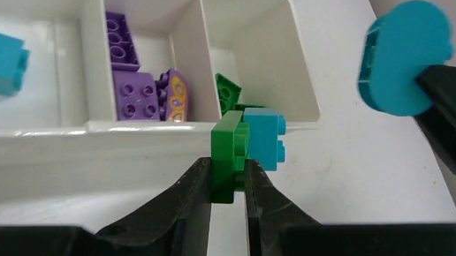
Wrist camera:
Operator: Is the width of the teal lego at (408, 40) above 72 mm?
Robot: no
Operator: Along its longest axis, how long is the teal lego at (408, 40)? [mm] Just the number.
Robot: 62
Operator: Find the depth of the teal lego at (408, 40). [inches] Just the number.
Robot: 7.2
